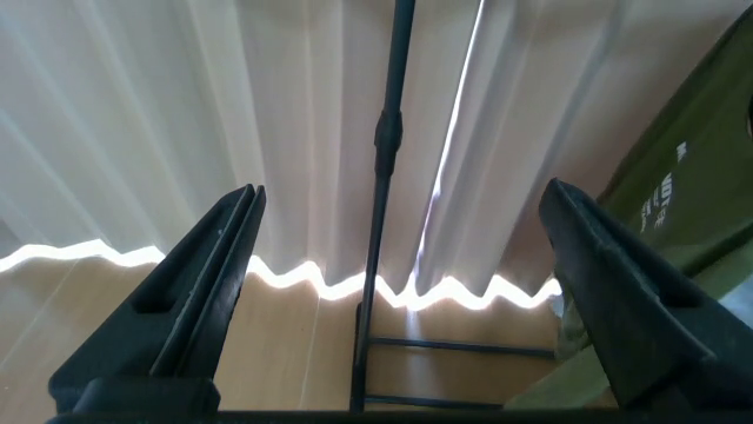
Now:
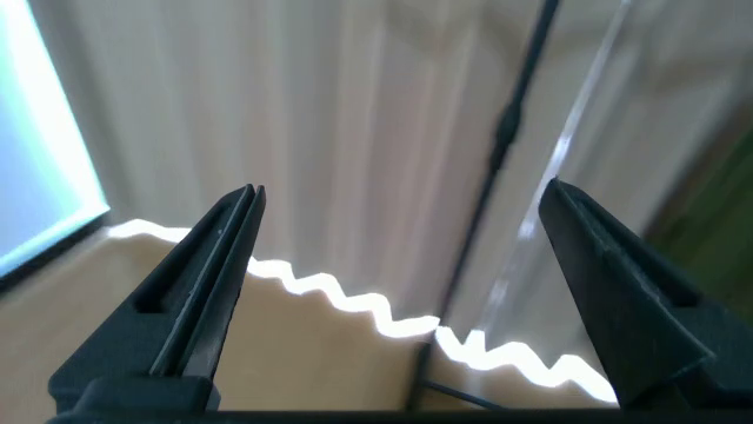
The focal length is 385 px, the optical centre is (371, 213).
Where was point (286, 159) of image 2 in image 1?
[172, 159]
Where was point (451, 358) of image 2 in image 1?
[389, 306]
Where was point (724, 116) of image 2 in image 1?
[599, 61]
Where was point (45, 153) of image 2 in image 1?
out of view
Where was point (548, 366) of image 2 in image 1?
[479, 295]
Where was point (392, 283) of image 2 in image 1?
[321, 252]
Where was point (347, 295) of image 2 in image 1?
[277, 273]
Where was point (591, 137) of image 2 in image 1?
[482, 96]
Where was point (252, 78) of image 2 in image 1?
[97, 79]
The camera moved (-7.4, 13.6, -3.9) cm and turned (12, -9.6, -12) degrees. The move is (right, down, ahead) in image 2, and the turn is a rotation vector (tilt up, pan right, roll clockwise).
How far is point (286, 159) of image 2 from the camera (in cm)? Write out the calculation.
Match in image 1: (172, 159)
Lens distortion: small
Corrected for the turn = (172, 159) rotated by (-12, 9.6, 12) degrees = (256, 210)
Disparity in y = 210 - 159 = 51 px
Pixels from centre = 210 - 213 = -3 px
Depth = (focal length · move down - pixels from centre · move ahead) / disparity = (385 · 13.6 - (-3) · (-3.9)) / 51 = (5236 - 11.7) / 51 = 5224.3 / 51 = 102.4 cm
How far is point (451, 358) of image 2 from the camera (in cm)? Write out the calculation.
Match in image 1: (389, 306)
Lens distortion: small
Corrected for the turn = (389, 306) rotated by (-12, 9.6, 12) degrees = (428, 409)
Disparity in y = 409 - 358 = 51 px
Pixels from centre = 409 - 213 = 196 px
Depth = (focal length · move down - pixels from centre · move ahead) / disparity = (385 · 13.6 - 196 · (-3.9)) / 51 = (5236 - (-764.4)) / 51 = 6000.4 / 51 = 117.7 cm
